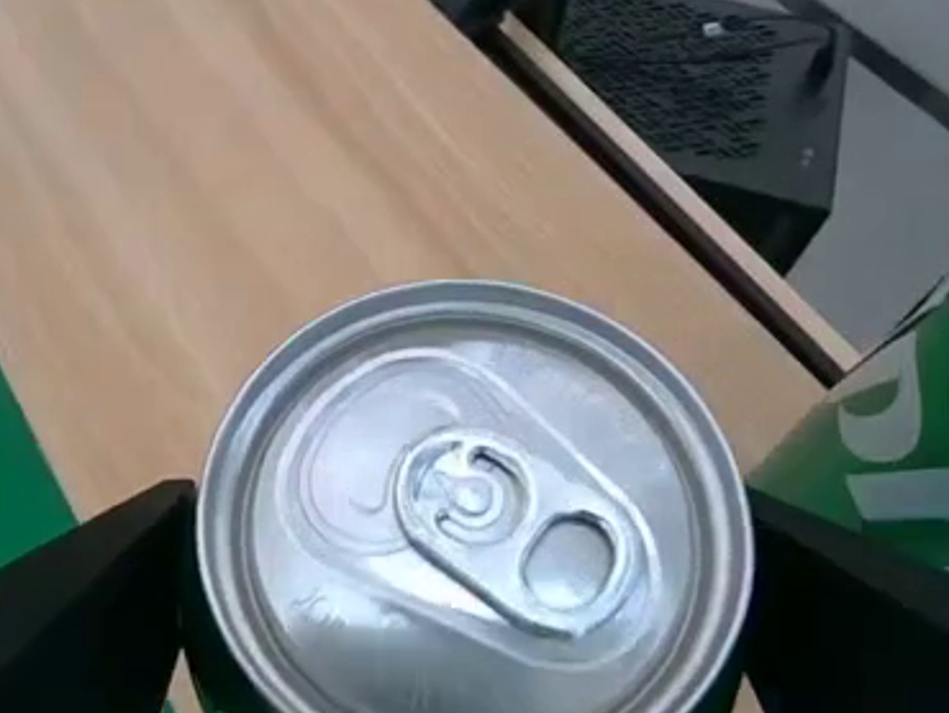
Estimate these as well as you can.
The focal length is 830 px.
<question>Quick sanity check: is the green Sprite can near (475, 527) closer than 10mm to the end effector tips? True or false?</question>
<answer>False</answer>
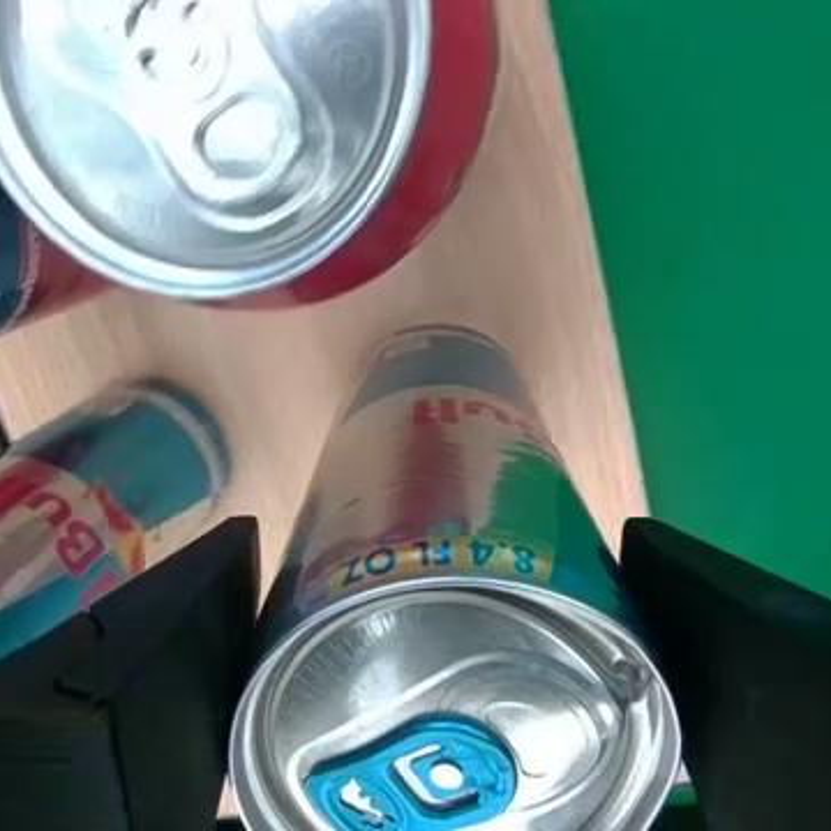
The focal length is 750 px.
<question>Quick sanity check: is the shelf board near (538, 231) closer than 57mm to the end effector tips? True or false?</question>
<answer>False</answer>
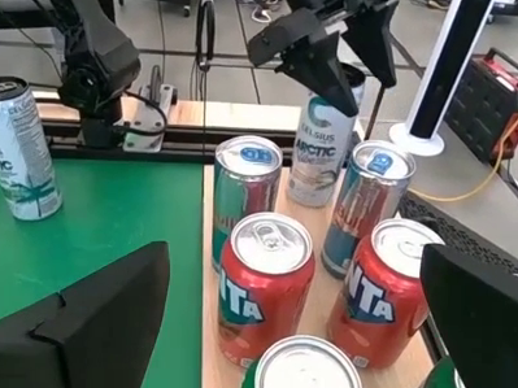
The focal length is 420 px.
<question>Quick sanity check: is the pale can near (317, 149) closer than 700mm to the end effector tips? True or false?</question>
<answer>True</answer>
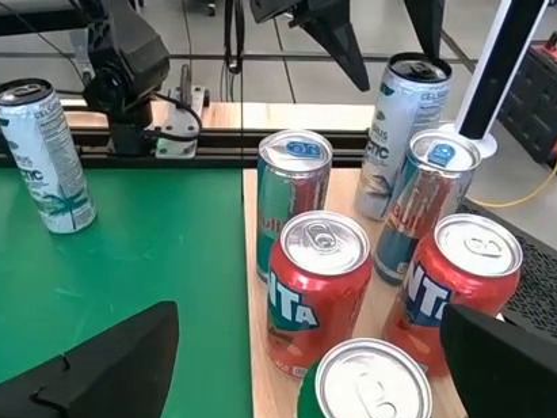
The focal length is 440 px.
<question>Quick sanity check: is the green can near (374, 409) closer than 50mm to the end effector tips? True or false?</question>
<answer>False</answer>
